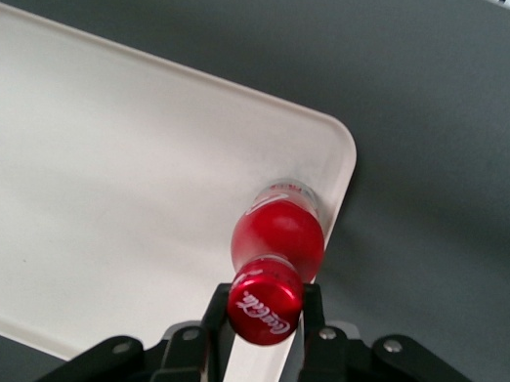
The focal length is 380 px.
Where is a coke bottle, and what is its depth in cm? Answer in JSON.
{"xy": [270, 312], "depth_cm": 12.6}
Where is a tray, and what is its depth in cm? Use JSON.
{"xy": [120, 160], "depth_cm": 32.7}
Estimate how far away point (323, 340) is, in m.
0.104
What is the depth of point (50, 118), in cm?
32.9
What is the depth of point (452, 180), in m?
0.319
